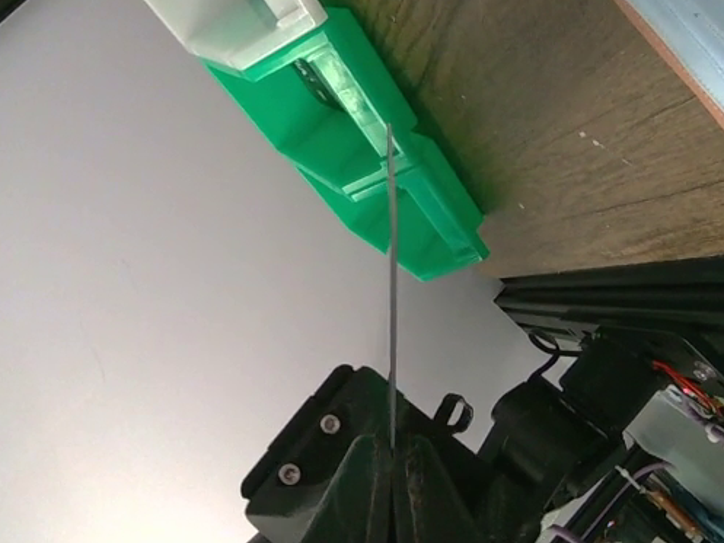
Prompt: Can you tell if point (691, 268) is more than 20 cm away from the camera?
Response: Yes

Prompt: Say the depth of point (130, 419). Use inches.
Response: 28.8 in

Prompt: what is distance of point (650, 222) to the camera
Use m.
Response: 0.302 m

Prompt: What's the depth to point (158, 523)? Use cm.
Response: 73.0 cm

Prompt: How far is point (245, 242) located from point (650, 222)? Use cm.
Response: 54.3 cm

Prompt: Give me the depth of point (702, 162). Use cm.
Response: 23.2 cm

